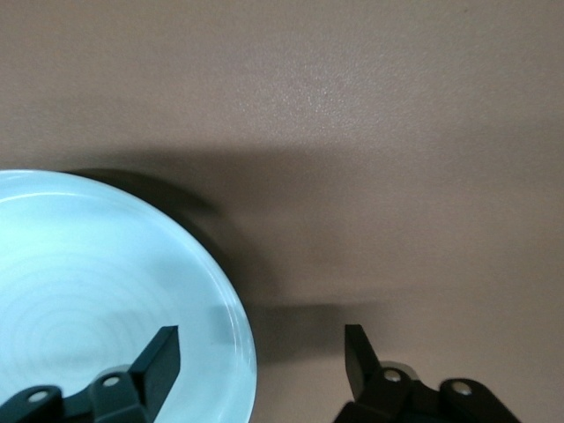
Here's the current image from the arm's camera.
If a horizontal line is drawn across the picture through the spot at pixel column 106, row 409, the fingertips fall above it.
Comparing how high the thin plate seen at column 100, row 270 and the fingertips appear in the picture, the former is higher.
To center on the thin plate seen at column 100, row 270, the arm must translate left.
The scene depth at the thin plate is 16cm.
